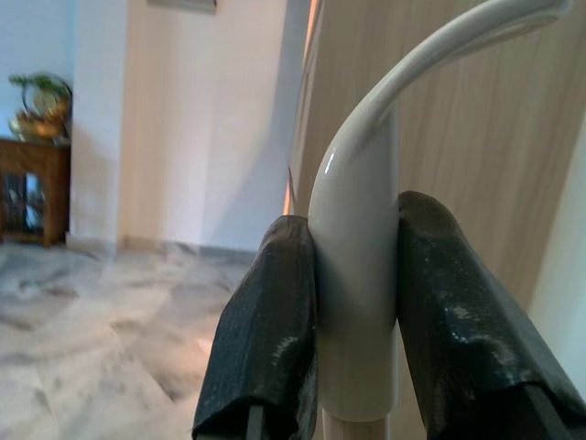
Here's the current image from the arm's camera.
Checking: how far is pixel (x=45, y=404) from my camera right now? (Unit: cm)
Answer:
110 cm
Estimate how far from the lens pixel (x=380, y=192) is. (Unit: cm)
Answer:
8 cm
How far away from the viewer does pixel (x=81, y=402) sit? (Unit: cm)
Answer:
112 cm
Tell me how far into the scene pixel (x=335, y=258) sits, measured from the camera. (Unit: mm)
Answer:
79 mm
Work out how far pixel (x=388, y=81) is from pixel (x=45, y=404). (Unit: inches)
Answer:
55 in
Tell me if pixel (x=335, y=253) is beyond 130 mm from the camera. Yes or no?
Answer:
no
